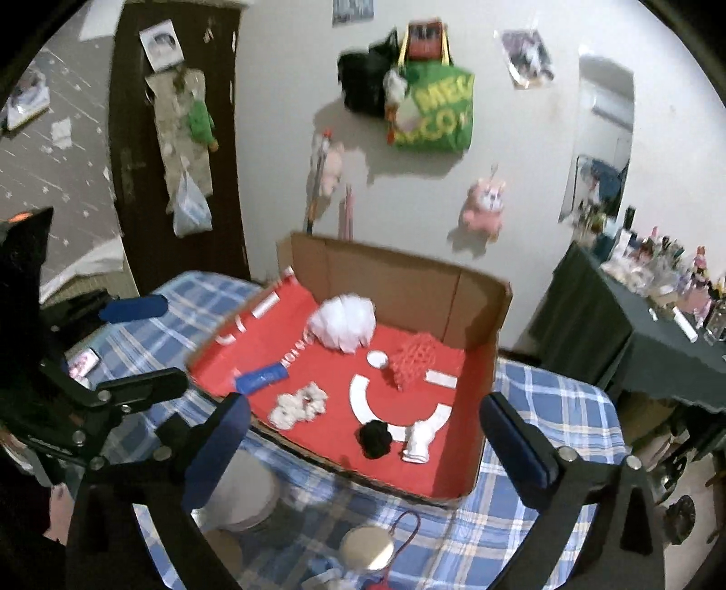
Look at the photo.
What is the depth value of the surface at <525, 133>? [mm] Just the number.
805
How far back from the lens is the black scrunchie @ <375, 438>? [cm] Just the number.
27.6
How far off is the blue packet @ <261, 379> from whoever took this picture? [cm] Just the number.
34.7
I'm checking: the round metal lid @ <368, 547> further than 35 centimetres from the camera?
No
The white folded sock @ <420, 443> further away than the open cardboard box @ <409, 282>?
No
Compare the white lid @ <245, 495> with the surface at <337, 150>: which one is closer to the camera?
white lid @ <245, 495>
